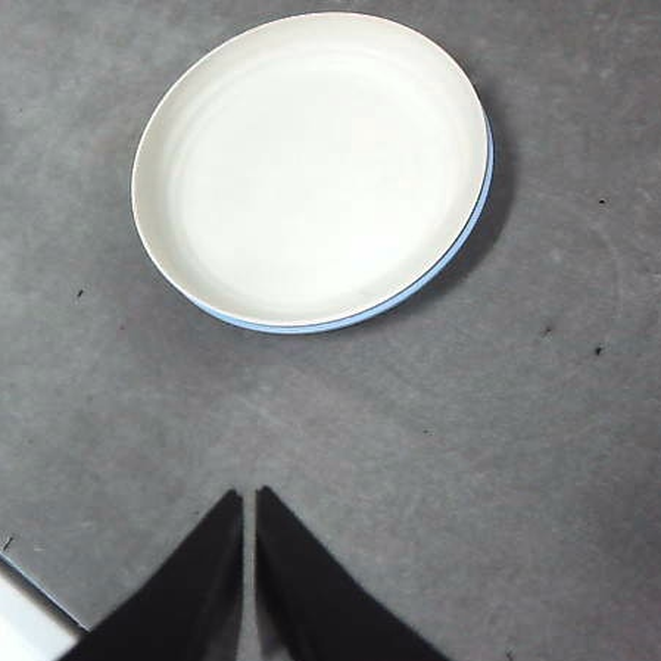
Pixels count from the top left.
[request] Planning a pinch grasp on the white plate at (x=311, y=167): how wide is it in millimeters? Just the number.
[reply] 202
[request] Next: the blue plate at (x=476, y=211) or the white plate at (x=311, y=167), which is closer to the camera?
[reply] blue plate
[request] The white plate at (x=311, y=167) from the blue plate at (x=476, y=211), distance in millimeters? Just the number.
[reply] 109
